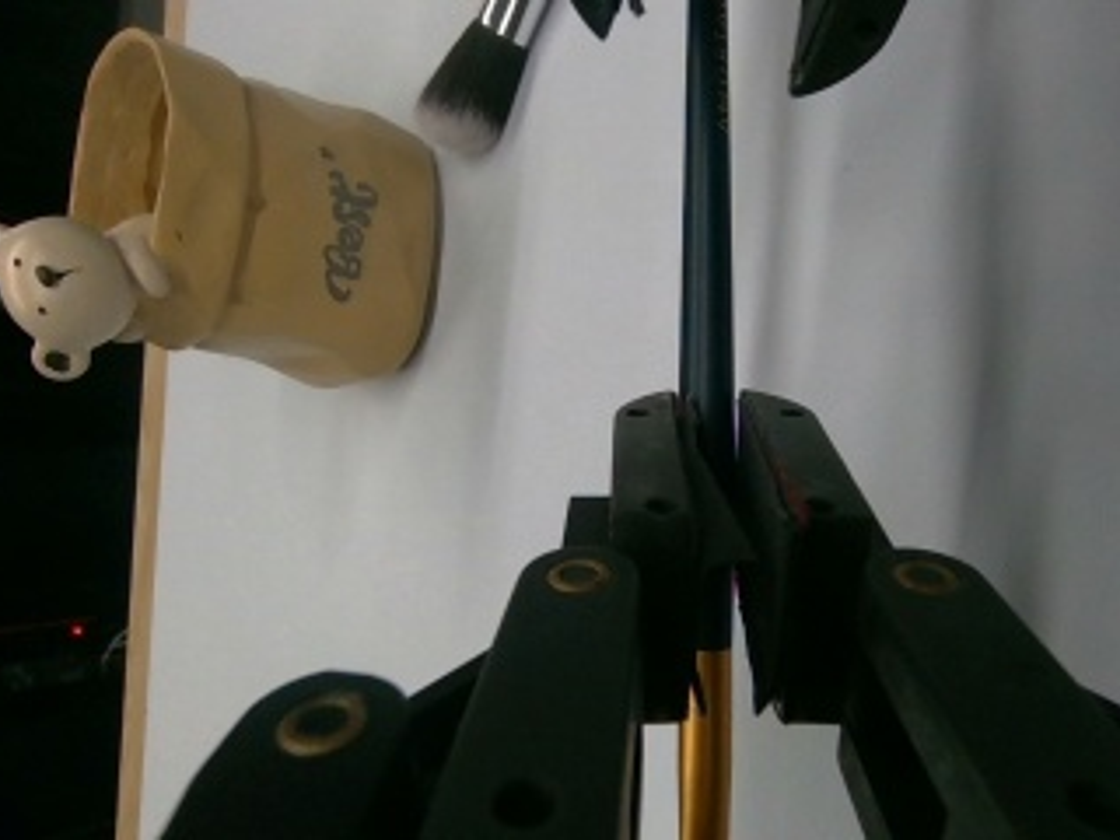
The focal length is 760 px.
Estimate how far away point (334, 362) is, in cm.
21.6
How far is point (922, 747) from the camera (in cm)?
5.6
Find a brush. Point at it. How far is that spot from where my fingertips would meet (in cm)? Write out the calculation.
Where the fingertips would meet: pixel (700, 471), depth ≈ 11.4 cm
Brush: pixel (467, 99), depth ≈ 20.2 cm
Forward = object depth − fingertip depth = 20.2 − 11.4 = 8.8 cm
Right of the fingertips ≈ -5.4 cm
Down from the fingertips ≈ -9.3 cm
Distance = √(forward² + right² + down²) = √(8.8² + (-5.4)² + (-9.3)²) = 13.9 cm
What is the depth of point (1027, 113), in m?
0.128
